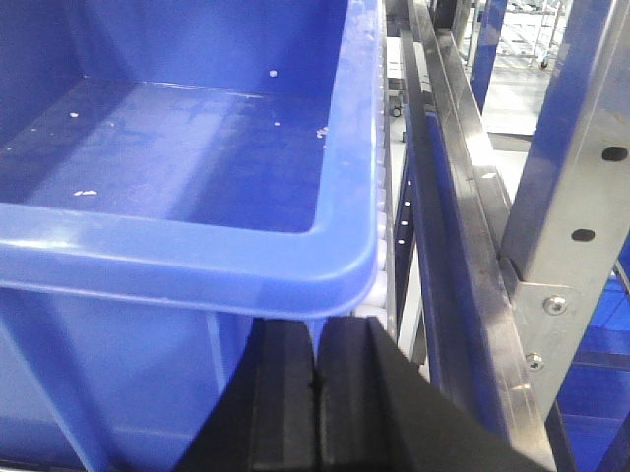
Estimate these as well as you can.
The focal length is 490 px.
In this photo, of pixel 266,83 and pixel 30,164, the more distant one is pixel 266,83.
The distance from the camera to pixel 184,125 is 51.3 cm.
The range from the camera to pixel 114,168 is 44.7 cm.
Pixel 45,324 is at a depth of 13.4 cm.
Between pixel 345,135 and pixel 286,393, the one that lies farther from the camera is pixel 345,135.
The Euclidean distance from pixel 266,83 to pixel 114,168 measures 21.2 cm.
